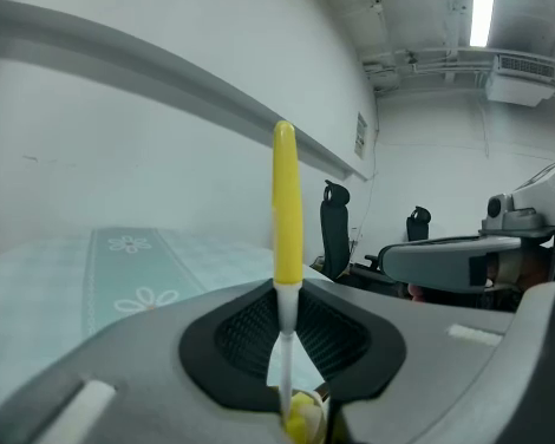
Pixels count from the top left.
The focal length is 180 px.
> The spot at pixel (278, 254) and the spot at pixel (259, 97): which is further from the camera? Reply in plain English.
Between the spot at pixel (259, 97) and the spot at pixel (278, 254), the one that lies farther from the camera is the spot at pixel (259, 97).
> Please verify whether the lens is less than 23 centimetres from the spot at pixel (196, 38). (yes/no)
no
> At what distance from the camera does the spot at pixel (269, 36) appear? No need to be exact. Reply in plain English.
The camera sees the spot at pixel (269, 36) at a depth of 74 centimetres.
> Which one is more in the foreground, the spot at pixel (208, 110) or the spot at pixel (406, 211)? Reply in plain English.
Comparing the spot at pixel (208, 110) with the spot at pixel (406, 211), the nearer to the camera is the spot at pixel (208, 110).
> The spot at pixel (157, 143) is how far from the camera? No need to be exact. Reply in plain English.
The range from the camera to the spot at pixel (157, 143) is 69 centimetres.
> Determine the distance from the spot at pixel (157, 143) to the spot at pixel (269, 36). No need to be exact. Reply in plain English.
The real-world distance between the spot at pixel (157, 143) and the spot at pixel (269, 36) is approximately 93 centimetres.
